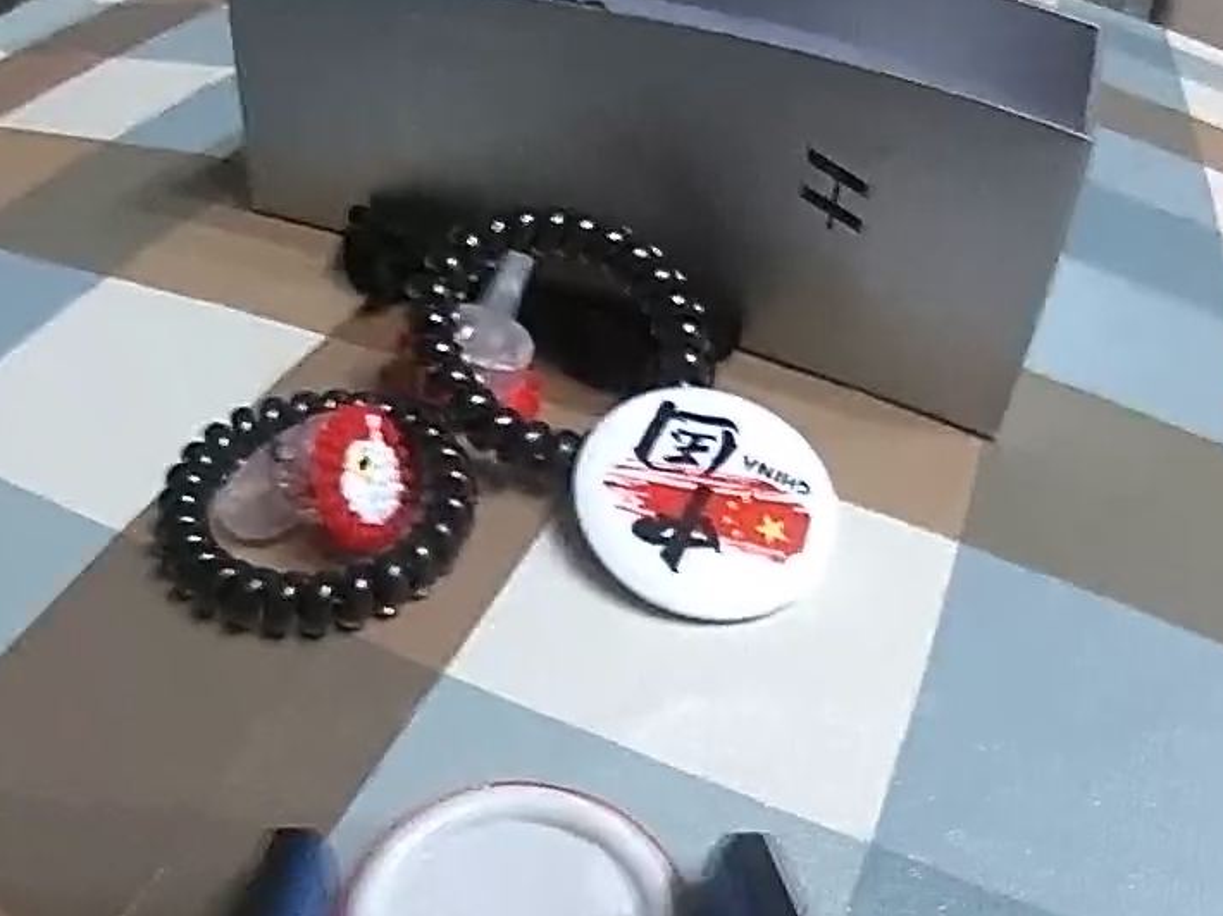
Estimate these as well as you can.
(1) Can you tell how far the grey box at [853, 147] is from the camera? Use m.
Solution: Approx. 0.165 m.
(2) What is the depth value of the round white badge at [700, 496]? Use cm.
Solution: Approx. 16.3 cm.
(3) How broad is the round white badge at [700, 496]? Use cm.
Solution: Approx. 4.2 cm.
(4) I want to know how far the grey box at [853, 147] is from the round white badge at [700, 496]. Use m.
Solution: Approx. 0.068 m.
